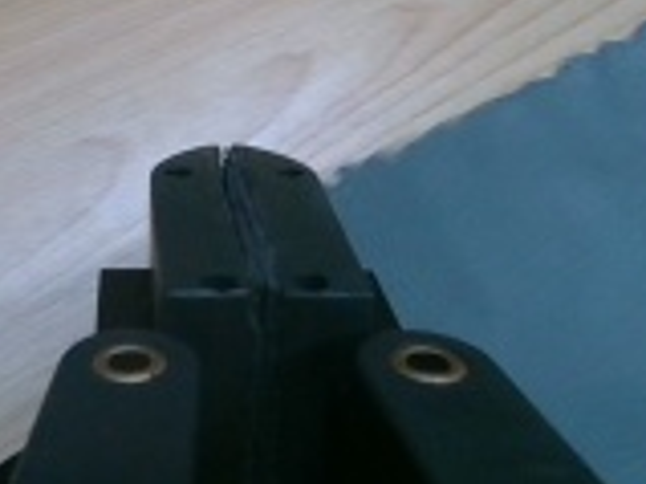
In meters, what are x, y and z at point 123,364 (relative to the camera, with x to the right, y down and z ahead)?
(-0.017, 0.010, 0.075)

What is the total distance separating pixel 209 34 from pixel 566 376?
0.335ft

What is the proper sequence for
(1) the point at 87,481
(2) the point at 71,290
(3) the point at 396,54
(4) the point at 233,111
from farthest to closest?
(3) the point at 396,54
(4) the point at 233,111
(2) the point at 71,290
(1) the point at 87,481

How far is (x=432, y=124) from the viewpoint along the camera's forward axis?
0.20 meters

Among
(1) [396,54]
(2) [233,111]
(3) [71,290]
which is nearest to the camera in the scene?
(3) [71,290]

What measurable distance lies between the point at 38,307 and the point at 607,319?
11.6 cm

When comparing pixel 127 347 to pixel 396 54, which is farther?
pixel 396 54

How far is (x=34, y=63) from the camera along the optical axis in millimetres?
177

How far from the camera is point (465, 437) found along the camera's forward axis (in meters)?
0.07

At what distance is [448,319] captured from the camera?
185mm

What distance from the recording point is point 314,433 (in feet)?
0.28

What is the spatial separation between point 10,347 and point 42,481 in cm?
10.0

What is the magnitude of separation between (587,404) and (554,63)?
3.29 inches

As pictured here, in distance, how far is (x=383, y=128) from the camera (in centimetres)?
20.0

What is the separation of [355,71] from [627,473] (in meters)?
0.10

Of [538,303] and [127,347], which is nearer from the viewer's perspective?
[127,347]

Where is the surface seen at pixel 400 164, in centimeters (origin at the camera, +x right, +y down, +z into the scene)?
(1.6, -1.7, 19.7)

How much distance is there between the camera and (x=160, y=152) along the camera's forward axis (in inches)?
7.04

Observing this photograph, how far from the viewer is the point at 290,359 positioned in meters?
0.08

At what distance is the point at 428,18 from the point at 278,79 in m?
0.04

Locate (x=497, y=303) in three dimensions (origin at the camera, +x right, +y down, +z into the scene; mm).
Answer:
(34, 12, 190)

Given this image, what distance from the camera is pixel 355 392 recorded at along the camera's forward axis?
7.7 cm

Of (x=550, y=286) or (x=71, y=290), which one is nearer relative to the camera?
(x=71, y=290)
